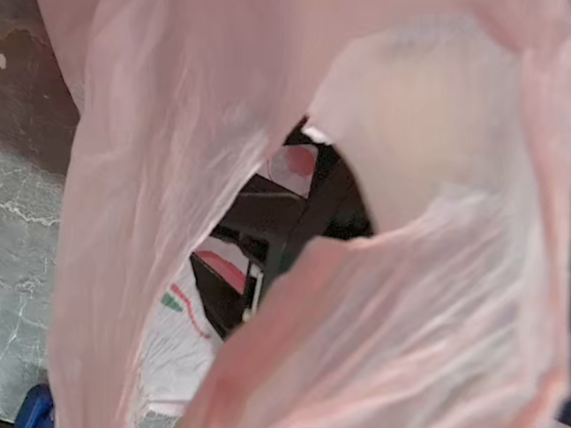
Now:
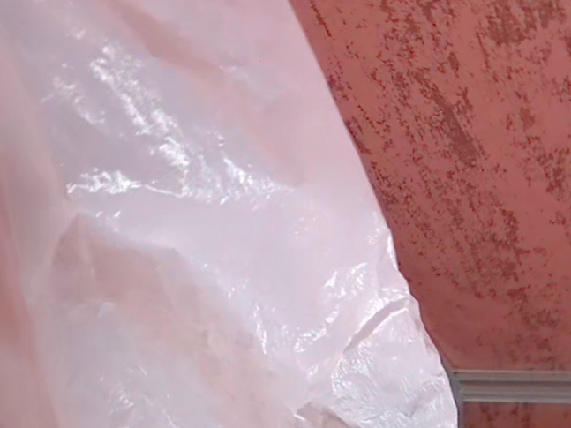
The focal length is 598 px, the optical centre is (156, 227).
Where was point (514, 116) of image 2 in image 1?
out of view
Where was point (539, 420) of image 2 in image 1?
out of view
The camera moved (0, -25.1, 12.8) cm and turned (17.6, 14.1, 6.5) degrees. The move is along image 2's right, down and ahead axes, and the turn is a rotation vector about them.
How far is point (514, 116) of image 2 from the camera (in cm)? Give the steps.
In image 1: out of view, so can't triangulate
Depth ≈ 48.8 cm
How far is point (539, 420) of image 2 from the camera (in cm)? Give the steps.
In image 1: out of view, so can't triangulate
Depth ≈ 85.0 cm
